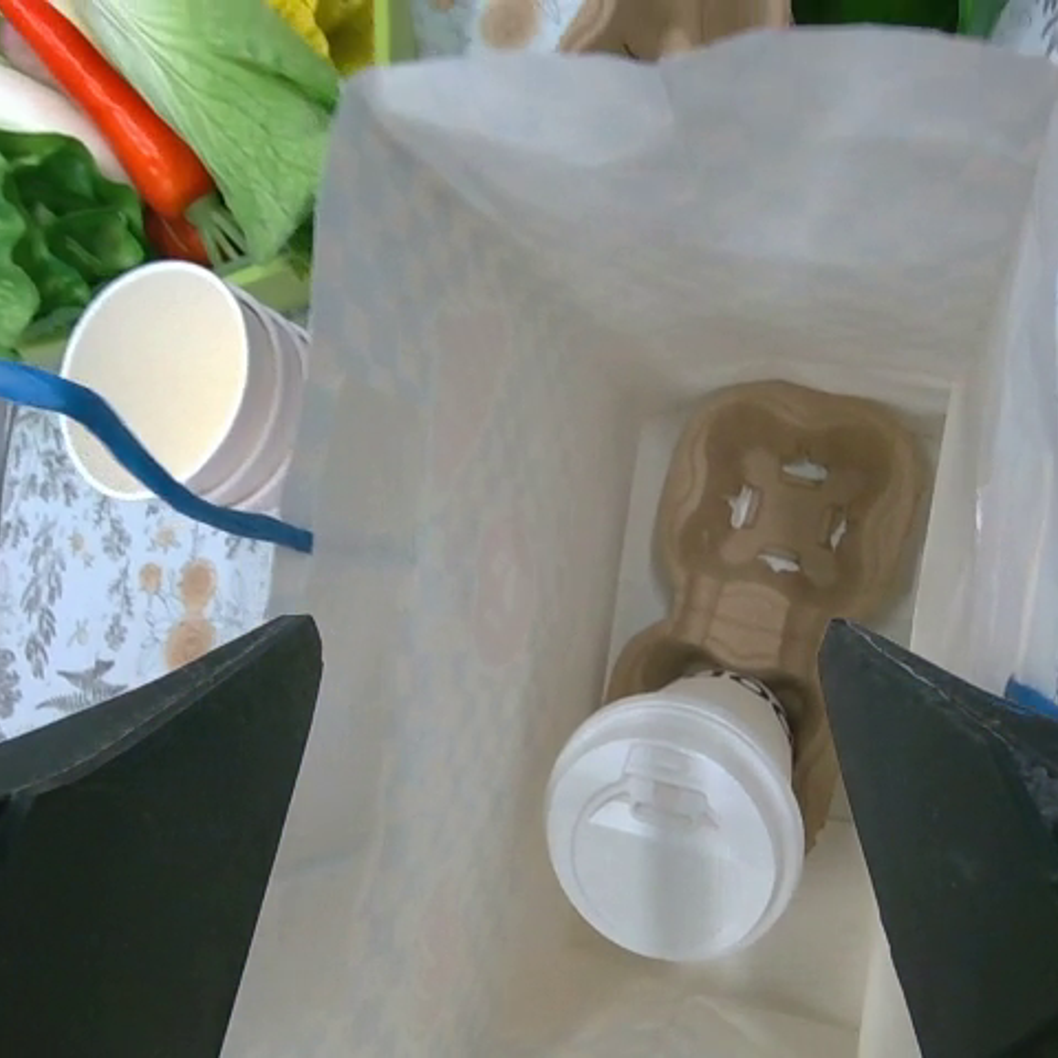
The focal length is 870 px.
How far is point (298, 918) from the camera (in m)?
0.199
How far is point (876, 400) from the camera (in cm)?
36.6
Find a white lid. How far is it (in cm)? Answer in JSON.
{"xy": [675, 843], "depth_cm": 28.2}
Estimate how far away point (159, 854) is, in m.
0.094
